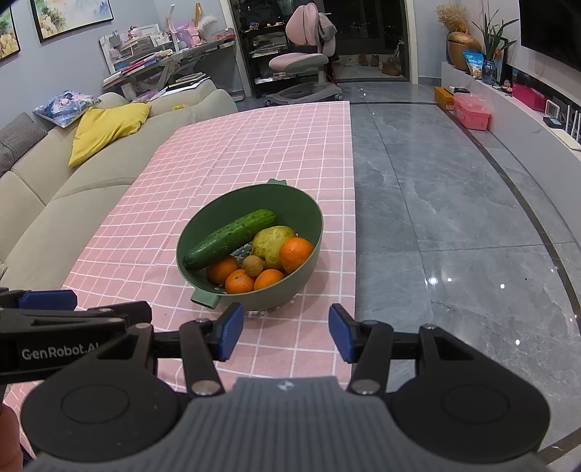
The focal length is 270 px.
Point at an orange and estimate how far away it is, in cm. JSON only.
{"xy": [295, 251], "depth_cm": 32.3}
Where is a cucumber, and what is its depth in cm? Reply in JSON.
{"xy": [240, 231], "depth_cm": 36.8}
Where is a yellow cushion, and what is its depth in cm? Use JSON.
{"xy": [100, 128], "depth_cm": 107.9}
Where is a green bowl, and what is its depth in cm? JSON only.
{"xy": [295, 210], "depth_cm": 39.2}
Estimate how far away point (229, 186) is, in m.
0.572
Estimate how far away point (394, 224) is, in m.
0.963
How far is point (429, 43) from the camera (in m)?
1.820
